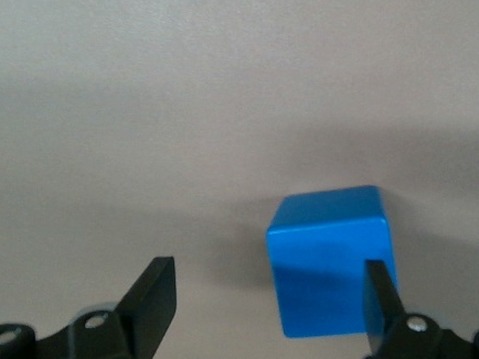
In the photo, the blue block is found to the right of the gripper.
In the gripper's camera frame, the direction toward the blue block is up.
